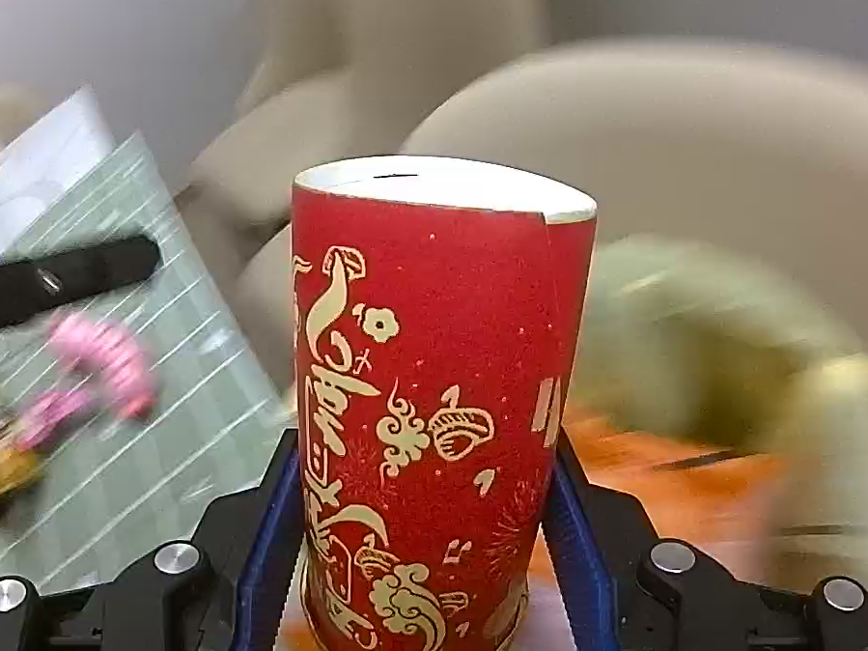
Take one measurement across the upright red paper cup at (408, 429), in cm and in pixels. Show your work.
Physical size ≈ 4.2 cm
Endpoints: (298, 429), (560, 429)
Size in the image = 560 - 298 = 262 px
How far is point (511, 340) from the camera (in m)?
0.080
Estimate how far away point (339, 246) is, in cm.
8.1
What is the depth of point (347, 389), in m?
0.084
